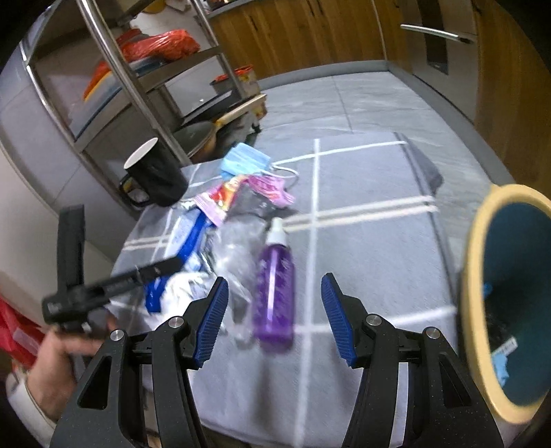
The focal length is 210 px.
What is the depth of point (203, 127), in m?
0.600
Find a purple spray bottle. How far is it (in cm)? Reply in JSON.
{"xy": [273, 286], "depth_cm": 17.4}
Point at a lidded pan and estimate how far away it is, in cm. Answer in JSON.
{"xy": [200, 136], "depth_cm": 55.9}
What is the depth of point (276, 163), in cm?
33.0
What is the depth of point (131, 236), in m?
0.354
